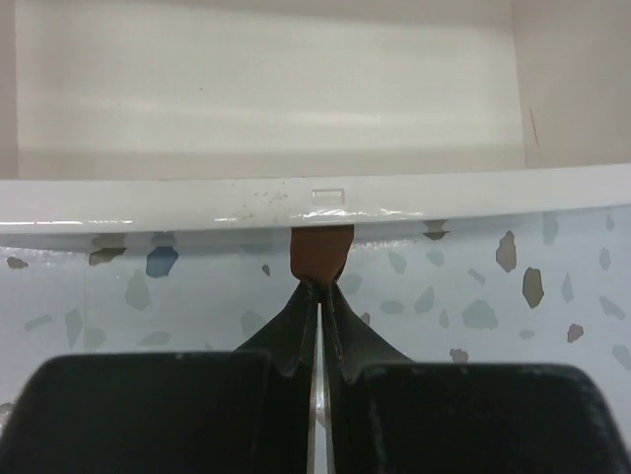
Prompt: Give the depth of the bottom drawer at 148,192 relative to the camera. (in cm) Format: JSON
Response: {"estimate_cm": 11.5}

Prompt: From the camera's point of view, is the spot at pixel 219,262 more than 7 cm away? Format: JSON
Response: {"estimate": true}

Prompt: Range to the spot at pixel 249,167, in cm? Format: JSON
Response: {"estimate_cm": 18.0}

